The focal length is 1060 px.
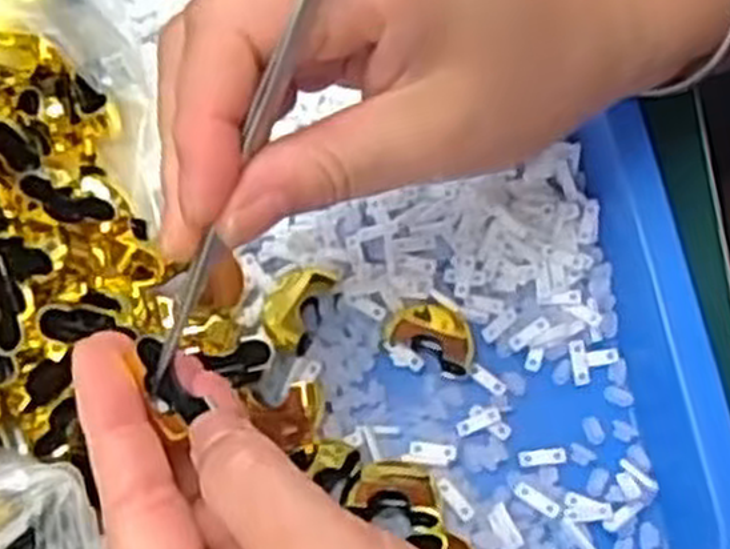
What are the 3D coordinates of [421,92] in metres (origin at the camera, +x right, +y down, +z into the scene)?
(0.014, -0.043, 0.254)

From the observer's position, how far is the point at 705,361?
33.1 centimetres

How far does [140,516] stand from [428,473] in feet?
0.330

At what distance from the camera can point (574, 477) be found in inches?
12.79

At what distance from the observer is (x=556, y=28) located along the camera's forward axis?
25.7cm

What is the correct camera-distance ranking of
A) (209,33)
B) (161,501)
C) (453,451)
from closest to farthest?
(209,33)
(161,501)
(453,451)

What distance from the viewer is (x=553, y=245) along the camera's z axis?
344 mm

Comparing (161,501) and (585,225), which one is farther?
(585,225)

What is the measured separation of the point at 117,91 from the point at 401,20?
0.139m

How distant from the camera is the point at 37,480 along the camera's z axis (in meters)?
0.280

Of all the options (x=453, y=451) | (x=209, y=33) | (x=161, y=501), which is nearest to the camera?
(x=209, y=33)

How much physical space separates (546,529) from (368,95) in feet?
0.479

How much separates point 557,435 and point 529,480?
0.018 meters

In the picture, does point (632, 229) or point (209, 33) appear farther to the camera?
point (632, 229)

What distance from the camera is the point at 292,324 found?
335 mm

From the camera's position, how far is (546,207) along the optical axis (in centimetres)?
34.7

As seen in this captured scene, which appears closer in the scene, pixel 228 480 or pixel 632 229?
pixel 228 480

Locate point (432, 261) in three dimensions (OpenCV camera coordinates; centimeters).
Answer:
(2.2, -0.4, 34.8)

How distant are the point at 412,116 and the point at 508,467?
12.6 cm

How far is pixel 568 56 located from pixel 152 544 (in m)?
0.155

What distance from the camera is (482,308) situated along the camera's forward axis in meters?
0.344

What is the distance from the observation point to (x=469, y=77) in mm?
252

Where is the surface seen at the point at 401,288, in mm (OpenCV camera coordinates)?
(12, 5, 345)
